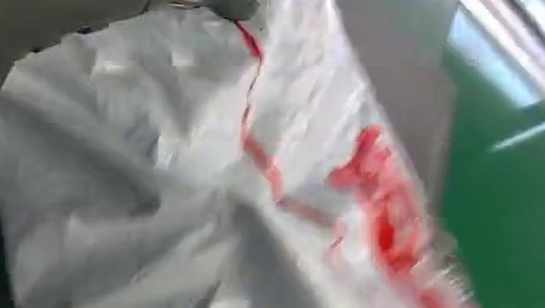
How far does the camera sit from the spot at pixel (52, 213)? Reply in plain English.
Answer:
The camera sees the spot at pixel (52, 213) at a depth of 17.0 cm.
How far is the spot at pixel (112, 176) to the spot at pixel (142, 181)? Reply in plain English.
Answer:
Between the spot at pixel (112, 176) and the spot at pixel (142, 181), the distance is 1.1 cm.
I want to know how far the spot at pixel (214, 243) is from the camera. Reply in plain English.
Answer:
From where the picture was taken, the spot at pixel (214, 243) is about 20.1 cm away.
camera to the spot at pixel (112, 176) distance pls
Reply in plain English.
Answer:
The distance from the camera to the spot at pixel (112, 176) is 19.0 cm.
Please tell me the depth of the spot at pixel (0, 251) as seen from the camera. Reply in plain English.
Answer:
From the lens, the spot at pixel (0, 251) is about 15.6 cm away.
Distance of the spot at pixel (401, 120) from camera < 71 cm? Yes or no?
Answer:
yes
